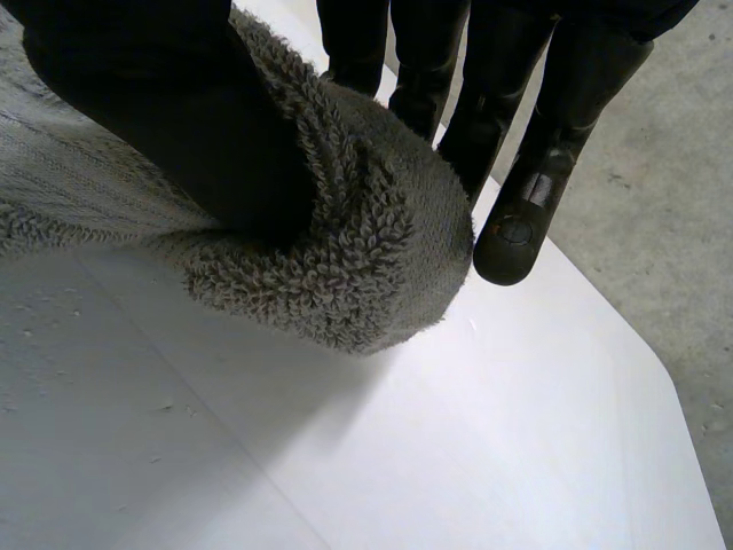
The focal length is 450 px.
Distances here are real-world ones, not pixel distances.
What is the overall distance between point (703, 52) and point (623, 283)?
27.5cm

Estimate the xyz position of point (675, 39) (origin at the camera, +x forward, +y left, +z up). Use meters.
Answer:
(0.484, -0.338, 0.251)

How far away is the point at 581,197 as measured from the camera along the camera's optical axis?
57.6 cm

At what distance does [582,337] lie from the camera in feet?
1.371

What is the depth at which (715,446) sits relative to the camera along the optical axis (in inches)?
24.03

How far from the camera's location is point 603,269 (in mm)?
594

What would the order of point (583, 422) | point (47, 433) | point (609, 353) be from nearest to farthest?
point (47, 433) < point (583, 422) < point (609, 353)

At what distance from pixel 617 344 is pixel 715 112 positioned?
0.276m

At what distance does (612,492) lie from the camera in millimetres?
279

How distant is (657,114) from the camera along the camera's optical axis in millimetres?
512

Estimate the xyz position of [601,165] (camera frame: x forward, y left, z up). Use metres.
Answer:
(0.554, -0.296, 0.131)

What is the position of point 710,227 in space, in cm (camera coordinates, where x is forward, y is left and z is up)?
(52.8, -41.2, 5.2)

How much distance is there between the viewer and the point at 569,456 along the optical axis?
0.265 m

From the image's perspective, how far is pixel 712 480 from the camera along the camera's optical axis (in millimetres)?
628

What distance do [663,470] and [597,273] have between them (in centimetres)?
28.9

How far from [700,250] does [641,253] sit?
0.061m

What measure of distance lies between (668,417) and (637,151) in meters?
0.303

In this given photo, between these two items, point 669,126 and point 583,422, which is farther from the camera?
point 669,126

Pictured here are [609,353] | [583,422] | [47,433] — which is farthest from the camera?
[609,353]

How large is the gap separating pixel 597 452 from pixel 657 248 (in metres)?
0.370

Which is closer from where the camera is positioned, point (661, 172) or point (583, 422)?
point (583, 422)

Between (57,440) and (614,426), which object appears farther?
(614,426)

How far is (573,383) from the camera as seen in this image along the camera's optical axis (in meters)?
0.333
